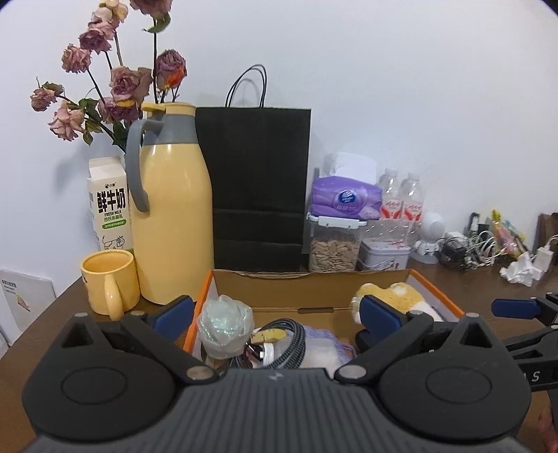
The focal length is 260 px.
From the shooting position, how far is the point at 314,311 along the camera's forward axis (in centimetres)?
39.4

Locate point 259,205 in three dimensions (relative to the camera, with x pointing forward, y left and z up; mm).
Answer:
(496, 33, 53)

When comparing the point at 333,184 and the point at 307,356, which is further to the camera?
the point at 333,184

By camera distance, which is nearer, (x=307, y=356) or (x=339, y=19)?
(x=307, y=356)

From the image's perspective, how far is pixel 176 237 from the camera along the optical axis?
36.0cm

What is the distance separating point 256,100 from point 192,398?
59.0 cm

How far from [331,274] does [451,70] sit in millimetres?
686

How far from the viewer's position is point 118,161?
0.43 meters

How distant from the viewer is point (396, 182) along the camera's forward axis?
589 millimetres

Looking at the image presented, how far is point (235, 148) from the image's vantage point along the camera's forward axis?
1.536 feet

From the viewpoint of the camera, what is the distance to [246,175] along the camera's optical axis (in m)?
0.48

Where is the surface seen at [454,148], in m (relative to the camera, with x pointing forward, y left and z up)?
(0.583, -0.503, 0.239)

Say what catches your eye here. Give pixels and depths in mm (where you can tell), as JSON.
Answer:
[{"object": "black paper bag", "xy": [260, 188], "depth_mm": 487}, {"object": "black braided cable", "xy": [293, 347]}, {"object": "milk carton", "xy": [110, 206], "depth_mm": 414}, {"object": "clear plastic bag", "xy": [225, 324]}, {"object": "yellow mug", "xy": [108, 279], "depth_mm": 306}, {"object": "yellow thermos", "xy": [173, 209], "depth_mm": 346}]

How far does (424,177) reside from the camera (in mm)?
604

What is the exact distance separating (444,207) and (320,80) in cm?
48.3

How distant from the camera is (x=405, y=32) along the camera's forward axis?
47.4 centimetres

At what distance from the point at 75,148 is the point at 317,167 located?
652mm

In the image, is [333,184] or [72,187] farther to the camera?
[72,187]
